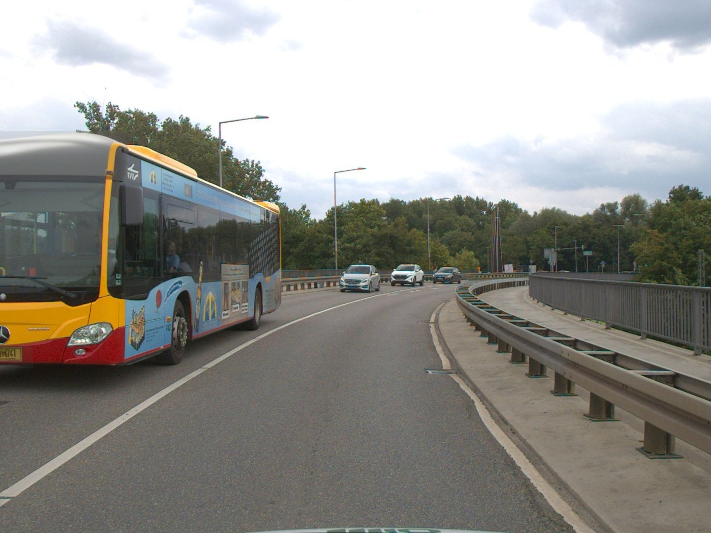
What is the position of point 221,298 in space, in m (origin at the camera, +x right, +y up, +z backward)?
(-2.47, -0.56, -13.13)

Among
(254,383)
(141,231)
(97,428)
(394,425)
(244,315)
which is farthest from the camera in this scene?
(244,315)

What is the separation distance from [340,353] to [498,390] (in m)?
4.44

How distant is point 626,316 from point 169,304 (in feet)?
30.0

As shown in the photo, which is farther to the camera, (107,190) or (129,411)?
(107,190)

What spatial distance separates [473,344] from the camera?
44.7 feet

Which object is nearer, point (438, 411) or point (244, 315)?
point (438, 411)

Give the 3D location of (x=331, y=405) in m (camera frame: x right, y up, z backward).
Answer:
(-0.26, -1.44, -7.78)

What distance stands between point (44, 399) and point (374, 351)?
6531 mm

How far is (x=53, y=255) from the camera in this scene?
10.5 m

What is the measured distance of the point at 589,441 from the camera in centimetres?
598

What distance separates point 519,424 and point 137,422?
11.7 feet

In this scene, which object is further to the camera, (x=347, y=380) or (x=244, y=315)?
(x=244, y=315)

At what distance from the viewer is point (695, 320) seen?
11109mm

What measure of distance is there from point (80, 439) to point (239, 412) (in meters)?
1.73

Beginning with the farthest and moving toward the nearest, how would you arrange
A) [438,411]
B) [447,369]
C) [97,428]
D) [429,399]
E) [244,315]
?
[244,315] → [447,369] → [429,399] → [438,411] → [97,428]

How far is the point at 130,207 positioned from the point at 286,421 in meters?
3.66

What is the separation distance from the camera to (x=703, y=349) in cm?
1092

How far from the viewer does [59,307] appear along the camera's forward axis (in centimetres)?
875

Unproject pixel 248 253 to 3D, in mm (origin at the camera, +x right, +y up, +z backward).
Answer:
(-2501, 278, -16670)

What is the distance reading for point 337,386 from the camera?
9.24 meters

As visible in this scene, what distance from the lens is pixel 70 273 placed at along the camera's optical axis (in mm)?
9517

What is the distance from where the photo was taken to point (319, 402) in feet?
26.1
